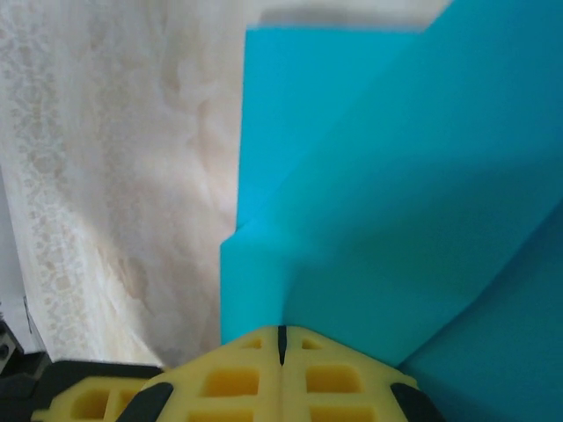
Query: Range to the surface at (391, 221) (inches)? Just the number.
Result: 2.5
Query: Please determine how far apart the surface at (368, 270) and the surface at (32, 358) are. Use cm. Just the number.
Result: 15.6
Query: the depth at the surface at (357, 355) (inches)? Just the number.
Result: 2.9
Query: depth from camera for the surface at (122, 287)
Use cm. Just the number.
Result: 19.8
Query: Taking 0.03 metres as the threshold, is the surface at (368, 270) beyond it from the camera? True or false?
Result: True
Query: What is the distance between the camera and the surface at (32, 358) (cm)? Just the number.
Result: 14.9
